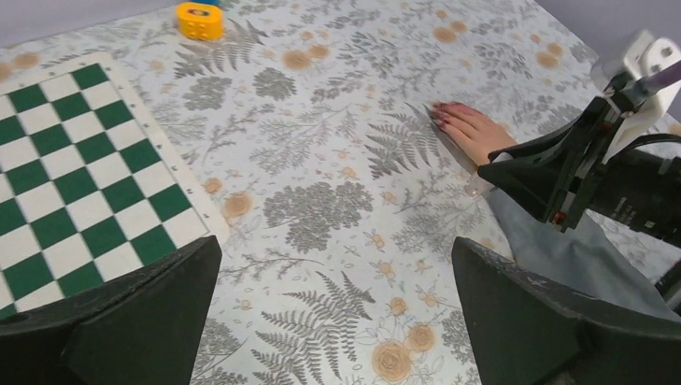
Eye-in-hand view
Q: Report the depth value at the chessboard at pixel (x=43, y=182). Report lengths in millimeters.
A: Around 436 mm.
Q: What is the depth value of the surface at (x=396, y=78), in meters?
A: It's roughly 0.603 m from the lens.
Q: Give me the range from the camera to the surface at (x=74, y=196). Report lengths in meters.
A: Somewhere near 0.434 m.
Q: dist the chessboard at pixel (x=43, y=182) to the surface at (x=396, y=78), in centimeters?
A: Approximately 47.1 cm.
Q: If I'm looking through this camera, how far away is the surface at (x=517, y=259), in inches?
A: Somewhere near 18.9 in.
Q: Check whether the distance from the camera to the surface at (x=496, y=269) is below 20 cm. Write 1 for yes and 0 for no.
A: 1
